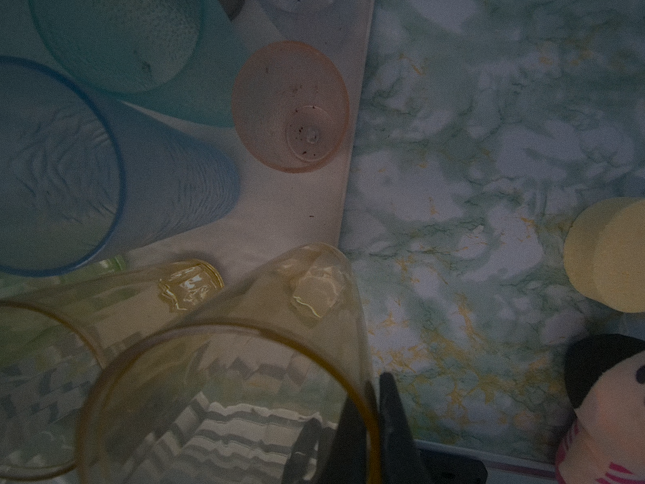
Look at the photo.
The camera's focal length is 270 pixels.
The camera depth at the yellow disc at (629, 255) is 200 mm.
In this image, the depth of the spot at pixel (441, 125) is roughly 237 mm.
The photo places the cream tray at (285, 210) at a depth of 262 mm.
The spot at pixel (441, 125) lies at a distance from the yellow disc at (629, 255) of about 202 mm.
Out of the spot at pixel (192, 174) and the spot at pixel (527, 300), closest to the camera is the spot at pixel (192, 174).
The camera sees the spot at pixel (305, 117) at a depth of 243 mm.
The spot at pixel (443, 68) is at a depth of 229 mm.
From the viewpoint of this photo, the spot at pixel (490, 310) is 257 mm away.
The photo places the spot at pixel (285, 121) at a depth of 244 mm.
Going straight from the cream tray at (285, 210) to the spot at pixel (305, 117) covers 80 mm.
